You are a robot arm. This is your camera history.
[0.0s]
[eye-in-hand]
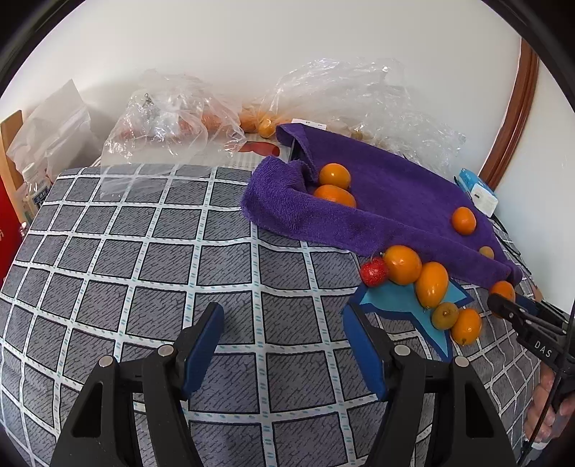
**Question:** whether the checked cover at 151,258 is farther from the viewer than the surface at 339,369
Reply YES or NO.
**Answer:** YES.

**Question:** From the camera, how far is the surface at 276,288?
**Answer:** The camera is separated from the surface at 276,288 by 143 millimetres.

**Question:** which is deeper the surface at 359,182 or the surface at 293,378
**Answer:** Between the surface at 359,182 and the surface at 293,378, the greater distance from the camera belongs to the surface at 359,182.

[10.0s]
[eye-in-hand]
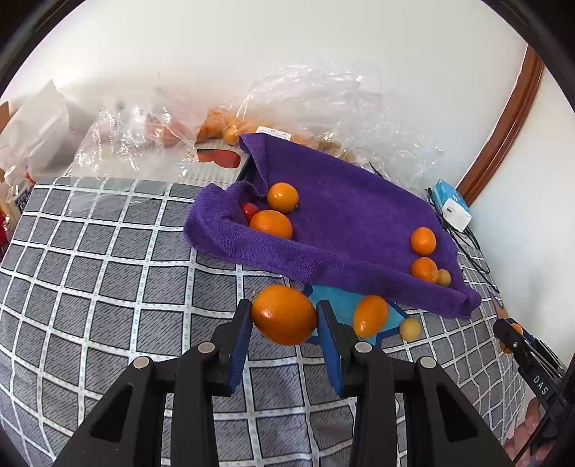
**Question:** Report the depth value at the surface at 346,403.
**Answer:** In this image, the depth of the surface at 346,403 is roughly 137 millimetres.

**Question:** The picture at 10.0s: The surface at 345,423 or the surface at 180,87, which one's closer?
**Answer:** Measured from the camera, the closer of the surface at 180,87 and the surface at 345,423 is the surface at 345,423.

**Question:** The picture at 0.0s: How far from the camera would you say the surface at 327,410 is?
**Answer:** The z-distance from the camera to the surface at 327,410 is 94 millimetres.

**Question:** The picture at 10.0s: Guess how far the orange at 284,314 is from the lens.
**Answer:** The orange at 284,314 is at a depth of 107 millimetres.

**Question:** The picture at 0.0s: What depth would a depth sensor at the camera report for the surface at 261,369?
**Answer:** In camera coordinates, the surface at 261,369 has a depth of 105 millimetres.

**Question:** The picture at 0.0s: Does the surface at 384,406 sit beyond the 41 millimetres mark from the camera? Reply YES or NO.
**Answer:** YES.

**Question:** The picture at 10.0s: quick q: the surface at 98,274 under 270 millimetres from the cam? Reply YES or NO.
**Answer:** YES.

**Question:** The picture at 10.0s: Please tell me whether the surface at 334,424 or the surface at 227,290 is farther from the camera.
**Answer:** Of the surface at 334,424 and the surface at 227,290, the one farther from the camera is the surface at 227,290.

